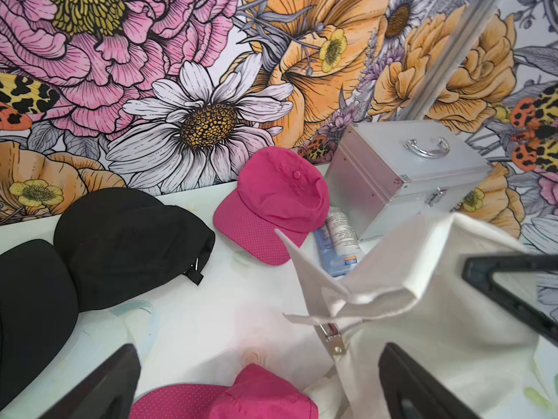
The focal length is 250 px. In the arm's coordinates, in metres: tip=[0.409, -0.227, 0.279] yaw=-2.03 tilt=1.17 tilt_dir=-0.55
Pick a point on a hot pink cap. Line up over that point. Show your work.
Hot pink cap: pixel (222, 414)
Spot straight below the gripper: (222, 410)
Gap right in the image ≈ 0.000 m
Gap up in the image ≈ -0.003 m
Image right, in the arm's axes = (cos(yaw), sin(yaw)) = (cos(-2.03), sin(-2.03)) = (-0.443, -0.896)
Image up, in the arm's axes = (-sin(yaw), cos(yaw)) = (0.896, -0.443)
Move = gap right × image right + gap up × image up = 0.000 × (-0.443, -0.896) + (-0.003) × (0.896, -0.443) = (-0.003, 0.001) m
Target = tip + move = (0.409, -0.227) + (-0.003, 0.001) = (0.406, -0.226) m
Distance to move = √((-0.003)² + 0.001²) = 0.003 m
Lined up before the move (within 0.02 m)? 0.003 < 0.02, so yes
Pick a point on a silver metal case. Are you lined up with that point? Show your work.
Silver metal case: pixel (407, 170)
Spot straight below the gripper: (222, 410)
Gap right in the image ≈ 0.268 m
Gap up in the image ≈ 0.295 m
Image right, in the arm's axes = (cos(yaw), sin(yaw)) = (cos(-2.03), sin(-2.03)) = (-0.443, -0.896)
Image up, in the arm's axes = (-sin(yaw), cos(yaw)) = (0.896, -0.443)
Move = gap right × image right + gap up × image up = 0.268 × (-0.443, -0.896) + 0.295 × (0.896, -0.443) = (0.146, -0.371) m
Target = tip + move = (0.409, -0.227) + (0.146, -0.371) = (0.555, -0.598) m
Distance to move = √(0.146² + (-0.371)²) = 0.399 m
Lined up (within 0.02 m)? 0.399 ≥ 0.02, so no
